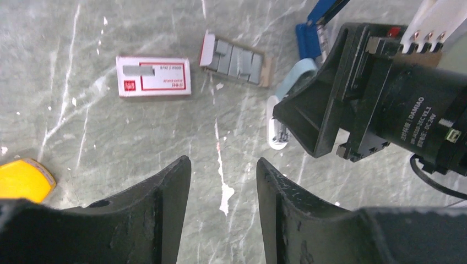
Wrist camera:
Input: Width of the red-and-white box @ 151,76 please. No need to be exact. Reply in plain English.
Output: Just about 37 mm.
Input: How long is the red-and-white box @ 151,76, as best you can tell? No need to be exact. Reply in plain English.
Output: 68 mm or so.
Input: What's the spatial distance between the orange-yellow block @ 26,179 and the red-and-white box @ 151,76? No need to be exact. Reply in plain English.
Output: 134 mm
